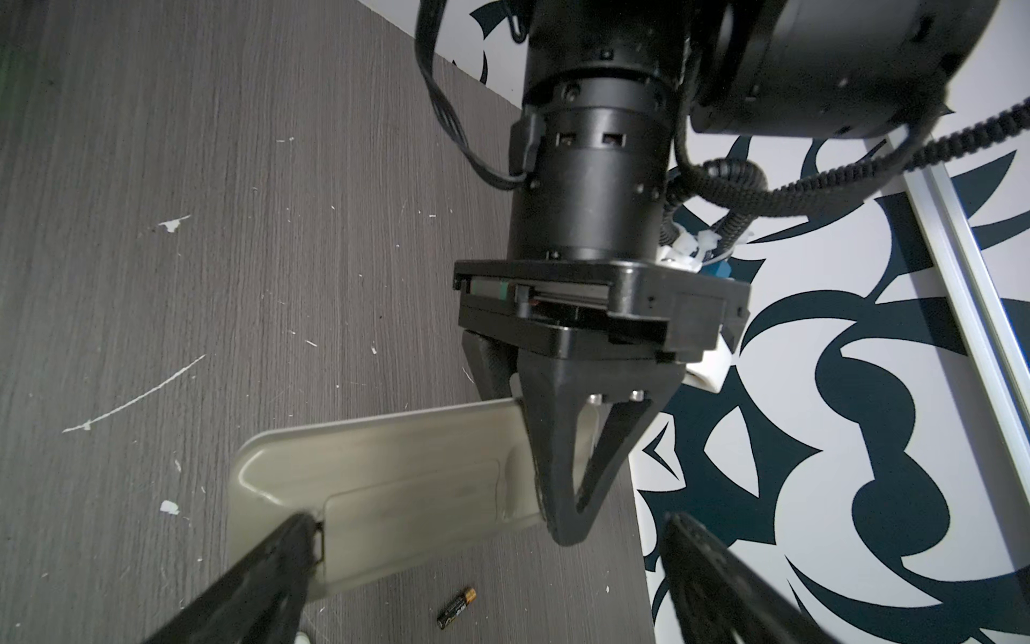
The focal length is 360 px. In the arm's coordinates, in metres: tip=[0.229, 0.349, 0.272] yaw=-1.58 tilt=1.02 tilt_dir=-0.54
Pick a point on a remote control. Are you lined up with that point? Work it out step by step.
Remote control: pixel (390, 474)
Going straight down, the gripper lands at: (433, 522)
Offset right in the image ≈ -0.016 m
Offset up in the image ≈ 0.013 m
Image right, in the arm's axes = (cos(yaw), sin(yaw)) = (cos(-1.58), sin(-1.58)) = (-0.009, -1.000)
Image up, in the arm's axes = (-sin(yaw), cos(yaw)) = (1.000, -0.009)
Move = offset right * image right + offset up * image up = -0.016 * (-0.009, -1.000) + 0.013 * (1.000, -0.009) = (0.013, 0.016) m
Goal = tip + move = (0.229, 0.349) + (0.013, 0.016) = (0.242, 0.365) m
Length of the move = sqrt(0.013^2 + 0.016^2) = 0.021 m
Lined up (within 0.02 m)? 0.021 >= 0.02, so no
